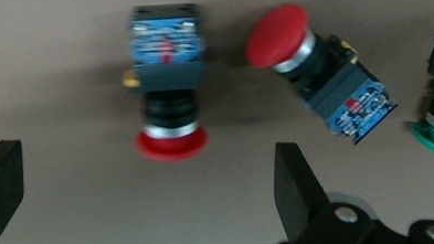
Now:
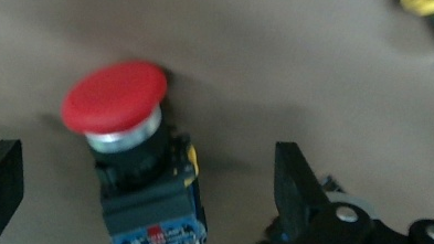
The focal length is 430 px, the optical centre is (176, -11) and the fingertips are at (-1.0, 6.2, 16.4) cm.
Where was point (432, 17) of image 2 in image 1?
out of view
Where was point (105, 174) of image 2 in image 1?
[301, 83]
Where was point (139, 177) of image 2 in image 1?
[322, 73]
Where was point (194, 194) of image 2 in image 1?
[362, 67]
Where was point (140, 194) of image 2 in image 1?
[329, 84]
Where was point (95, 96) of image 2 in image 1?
[267, 41]
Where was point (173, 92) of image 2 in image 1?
[312, 13]
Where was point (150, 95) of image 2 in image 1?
[299, 23]
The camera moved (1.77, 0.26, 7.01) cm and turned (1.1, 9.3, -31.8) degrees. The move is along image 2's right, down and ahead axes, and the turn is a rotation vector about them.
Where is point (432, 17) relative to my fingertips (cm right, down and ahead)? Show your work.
In image 1: out of view, so can't triangulate
Estimated depth ≈ 16.2 cm
Right of the camera = (x − centre x) × depth / focal length = (432 − 176) × 16.2 / 430 = 9.6 cm
Down from the camera = (y − centre y) × depth / focal length = (17 − (-11)) × 16.2 / 430 = 1.1 cm
From the fingertips = (right, down, depth) − fingertips = (9.6, 1.1, 16.2) − (-1.0, 6.2, 16.4) = (10.6, -5.1, -0.2) cm
Between the fingers? no
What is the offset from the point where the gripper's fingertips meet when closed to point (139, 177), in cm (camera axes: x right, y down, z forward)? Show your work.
In image 1: (322, 73)
Lens distortion: small
Corrected for the turn = (322, 73) rotated by (-1.1, -9.3, 31.8) degrees = (186, 123)
Disparity in y = 123 − 177 = -54 px
Pixels from centre = 123 − (-11) = 134 px
Depth = (focal length × move down − pixels from centre × move ahead) / disparity = (430 × 0.26 − 134 × 7.01) / (-54) = (111.8 − 939.34) / (-54) = -827.54 / (-54) = 15.3 cm
Right of the camera = (x − centre x) × depth / focal length = (139 − 176) × 15.3 / 430 = -1.3 cm
Down from the camera = (y − centre y) × depth / focal length = (177 − (-11)) × 15.3 / 430 = 6.7 cm
From the fingertips = (right, down, depth) − fingertips = (-1.3, 6.7, 15.3) − (-1.0, 6.2, 16.4) = (-0.3, 0.5, -1.1) cm
Between the fingers? yes
